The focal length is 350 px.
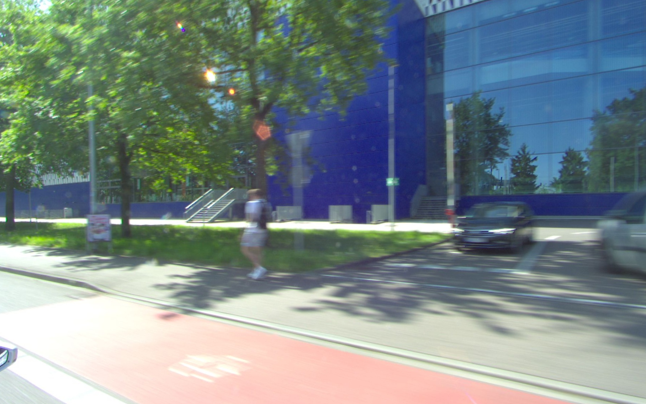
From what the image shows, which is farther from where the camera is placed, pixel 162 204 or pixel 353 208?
pixel 162 204

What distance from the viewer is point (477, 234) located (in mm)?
9990

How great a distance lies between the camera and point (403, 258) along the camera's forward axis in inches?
392

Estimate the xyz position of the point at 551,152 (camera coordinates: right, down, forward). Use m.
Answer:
(17.09, -3.53, 25.96)

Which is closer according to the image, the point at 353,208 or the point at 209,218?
the point at 353,208

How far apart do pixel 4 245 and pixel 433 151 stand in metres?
30.7

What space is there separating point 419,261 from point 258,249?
14.5ft

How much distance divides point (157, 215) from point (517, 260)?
39389mm

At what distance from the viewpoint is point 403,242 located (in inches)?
501

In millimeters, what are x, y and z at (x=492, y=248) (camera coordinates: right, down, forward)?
(4797, 1271, 9766)

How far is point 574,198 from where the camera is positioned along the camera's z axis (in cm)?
2511

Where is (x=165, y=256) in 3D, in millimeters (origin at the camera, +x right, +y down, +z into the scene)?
(-4571, 1525, 10166)

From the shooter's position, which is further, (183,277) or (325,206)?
(325,206)

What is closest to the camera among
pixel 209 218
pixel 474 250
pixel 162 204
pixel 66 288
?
pixel 66 288

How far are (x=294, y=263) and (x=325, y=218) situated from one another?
19963 millimetres

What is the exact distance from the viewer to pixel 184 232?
2054cm

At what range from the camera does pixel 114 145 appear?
18.7 meters

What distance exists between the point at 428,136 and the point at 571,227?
14.2 metres

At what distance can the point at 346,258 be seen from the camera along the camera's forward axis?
8791mm

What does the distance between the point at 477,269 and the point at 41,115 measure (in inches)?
654

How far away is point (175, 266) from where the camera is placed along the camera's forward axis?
8856 millimetres

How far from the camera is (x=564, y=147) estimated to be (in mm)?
25527

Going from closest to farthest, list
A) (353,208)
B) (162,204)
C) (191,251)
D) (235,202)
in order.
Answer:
(191,251), (353,208), (235,202), (162,204)
